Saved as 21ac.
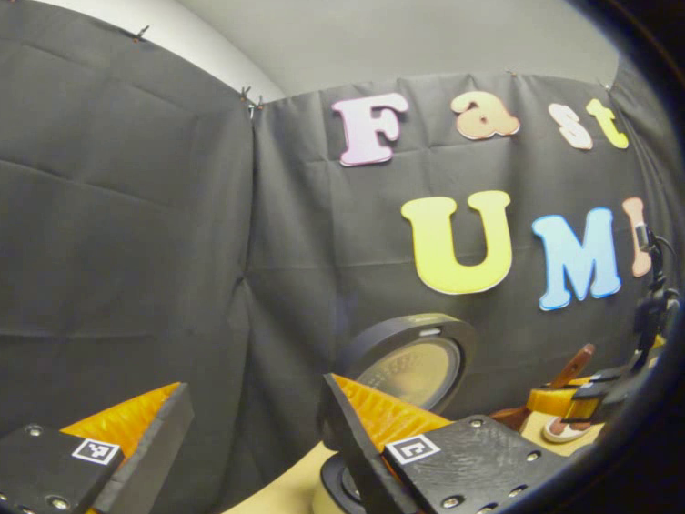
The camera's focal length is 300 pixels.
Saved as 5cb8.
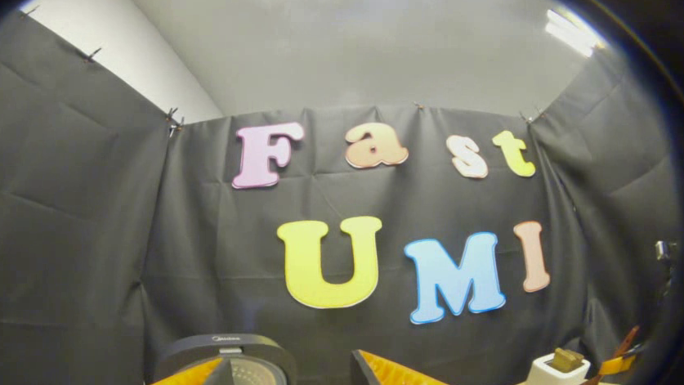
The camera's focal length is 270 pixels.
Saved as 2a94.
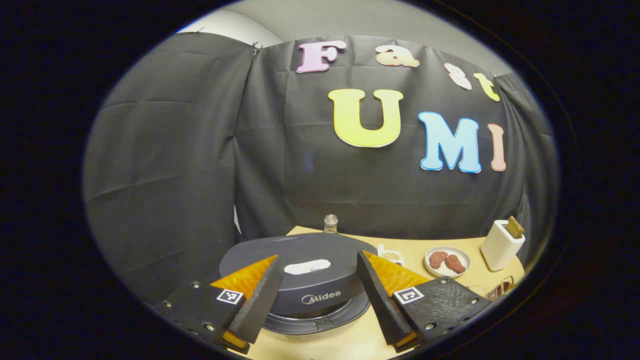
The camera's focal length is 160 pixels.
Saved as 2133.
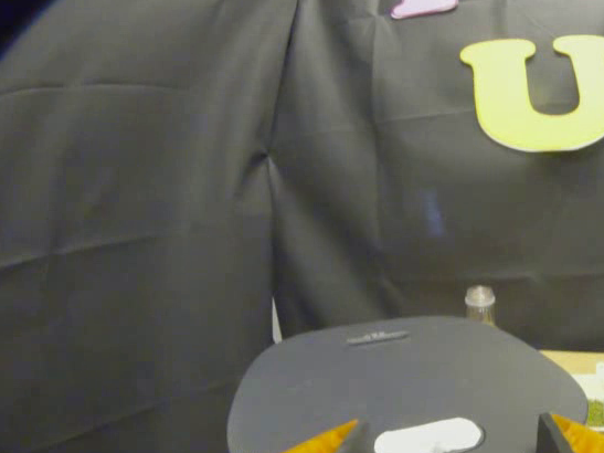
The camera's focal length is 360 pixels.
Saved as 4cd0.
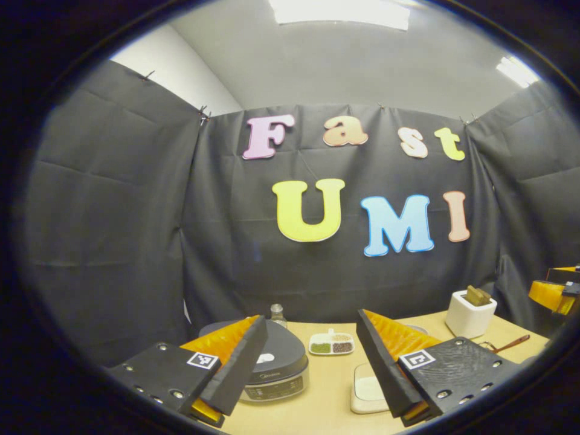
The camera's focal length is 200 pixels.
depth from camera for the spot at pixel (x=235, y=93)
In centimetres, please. About 276.5 centimetres.
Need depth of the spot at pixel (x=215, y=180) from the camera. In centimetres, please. About 110.1 centimetres.
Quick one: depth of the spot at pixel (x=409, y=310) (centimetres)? About 69.6 centimetres.
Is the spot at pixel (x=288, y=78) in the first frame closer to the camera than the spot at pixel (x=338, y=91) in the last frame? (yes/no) No.
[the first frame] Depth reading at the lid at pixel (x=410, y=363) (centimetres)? About 42.1 centimetres.
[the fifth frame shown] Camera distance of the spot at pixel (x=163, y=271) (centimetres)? About 83.9 centimetres.
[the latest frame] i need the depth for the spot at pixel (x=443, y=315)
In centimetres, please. About 57.9 centimetres.
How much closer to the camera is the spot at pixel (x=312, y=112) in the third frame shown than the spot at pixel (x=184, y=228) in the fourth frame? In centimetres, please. 12.8 centimetres.
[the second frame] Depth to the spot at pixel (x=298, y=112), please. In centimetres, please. About 126.7 centimetres.
